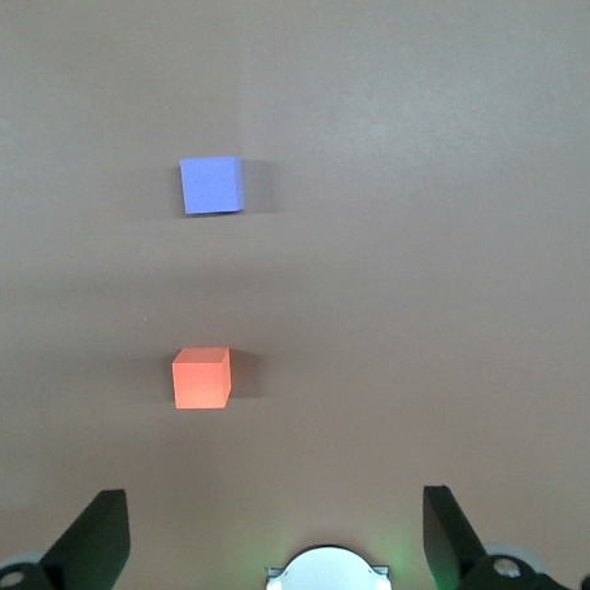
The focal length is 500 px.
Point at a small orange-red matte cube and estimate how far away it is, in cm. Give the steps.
Location: (200, 368)
Opposite edges: (201, 348), (201, 407)
Apparent size = 407 - 348 = 59 px
Real size: about 7.7 cm
Depth = focal length * real size / apparent size = 500 * 7.7 / 59 = 65.3 cm
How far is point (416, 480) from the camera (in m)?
0.712
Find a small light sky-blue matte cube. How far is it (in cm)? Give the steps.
Location: (212, 180)
Opposite edges: (183, 187), (241, 183)
Apparent size = sqrt((241 - 183)^2 + (187 - 183)^2) = 58 px
Real size: about 6.6 cm
Depth = focal length * real size / apparent size = 500 * 6.6 / 58 = 56.9 cm
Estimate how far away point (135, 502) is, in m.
0.729
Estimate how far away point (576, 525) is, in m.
0.728
